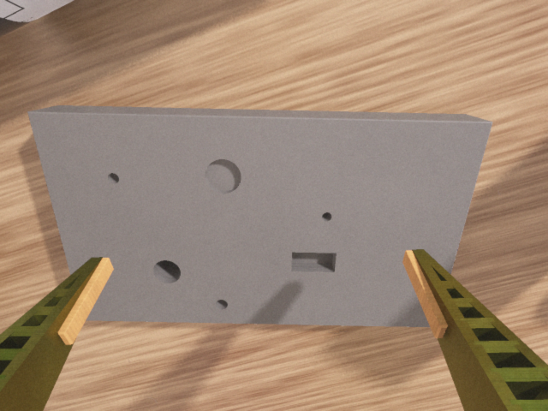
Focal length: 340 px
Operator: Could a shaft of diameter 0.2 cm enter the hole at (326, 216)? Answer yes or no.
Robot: yes
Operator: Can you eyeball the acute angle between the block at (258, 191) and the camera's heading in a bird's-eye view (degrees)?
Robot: 90°
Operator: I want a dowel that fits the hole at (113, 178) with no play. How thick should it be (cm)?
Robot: 0.5 cm
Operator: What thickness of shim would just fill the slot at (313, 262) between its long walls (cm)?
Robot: 1.0 cm
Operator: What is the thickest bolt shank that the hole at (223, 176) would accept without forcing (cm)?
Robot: 1.5 cm
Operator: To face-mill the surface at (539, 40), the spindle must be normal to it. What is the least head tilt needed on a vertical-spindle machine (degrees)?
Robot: 0°
